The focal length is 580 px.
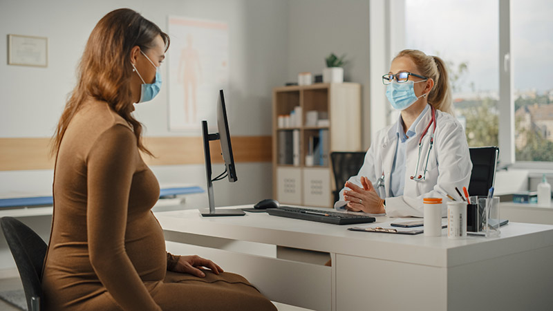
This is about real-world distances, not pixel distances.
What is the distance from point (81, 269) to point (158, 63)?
25.0 inches

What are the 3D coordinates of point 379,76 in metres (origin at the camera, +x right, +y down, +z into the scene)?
(0.99, -0.77, 5.59)

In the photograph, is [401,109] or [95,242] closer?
[95,242]

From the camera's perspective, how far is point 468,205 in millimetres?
1792

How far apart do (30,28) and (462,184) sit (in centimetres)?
375

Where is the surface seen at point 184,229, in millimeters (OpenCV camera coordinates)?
(-366, 295, 2309)

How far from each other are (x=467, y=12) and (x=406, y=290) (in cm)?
406

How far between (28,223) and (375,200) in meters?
3.23

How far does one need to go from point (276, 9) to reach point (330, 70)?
1237 millimetres

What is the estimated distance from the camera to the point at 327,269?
1805mm

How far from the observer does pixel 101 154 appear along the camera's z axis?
1392 millimetres

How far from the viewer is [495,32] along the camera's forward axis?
16.1 ft

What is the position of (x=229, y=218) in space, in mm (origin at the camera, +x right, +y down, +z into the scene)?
(-190, 251, 2318)

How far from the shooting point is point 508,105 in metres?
4.78

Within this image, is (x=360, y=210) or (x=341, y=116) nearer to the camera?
(x=360, y=210)

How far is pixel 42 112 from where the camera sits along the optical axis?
471 cm

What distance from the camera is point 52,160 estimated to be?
15.9 ft

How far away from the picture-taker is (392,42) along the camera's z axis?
18.5 feet

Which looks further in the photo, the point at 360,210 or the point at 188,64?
the point at 188,64

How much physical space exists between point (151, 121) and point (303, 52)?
1828 millimetres

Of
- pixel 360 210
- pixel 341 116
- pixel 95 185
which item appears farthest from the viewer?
pixel 341 116

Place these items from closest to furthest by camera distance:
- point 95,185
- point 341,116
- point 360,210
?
point 95,185 < point 360,210 < point 341,116

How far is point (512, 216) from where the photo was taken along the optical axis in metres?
3.68
